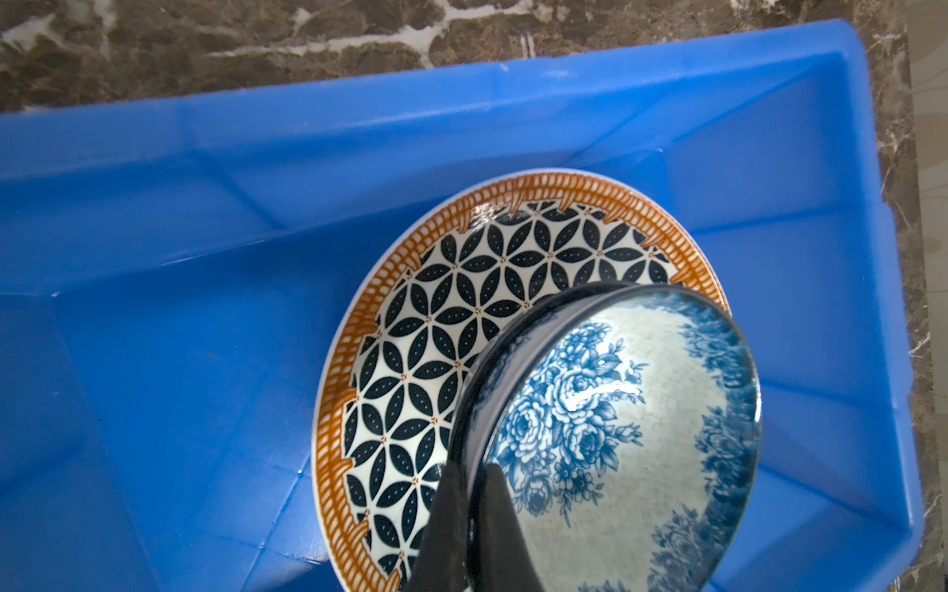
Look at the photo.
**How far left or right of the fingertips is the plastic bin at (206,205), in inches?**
left by 3.1in

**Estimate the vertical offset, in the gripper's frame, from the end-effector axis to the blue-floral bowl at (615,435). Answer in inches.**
down by 1.1in

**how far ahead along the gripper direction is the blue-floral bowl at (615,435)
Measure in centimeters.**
~4.1cm

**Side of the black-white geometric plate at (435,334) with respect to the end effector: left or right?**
left

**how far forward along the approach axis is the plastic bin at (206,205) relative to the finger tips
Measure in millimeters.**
~42mm

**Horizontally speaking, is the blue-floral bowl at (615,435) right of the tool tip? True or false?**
true

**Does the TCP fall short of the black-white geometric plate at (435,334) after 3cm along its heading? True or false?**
true

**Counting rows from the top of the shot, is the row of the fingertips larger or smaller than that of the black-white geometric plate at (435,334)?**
larger

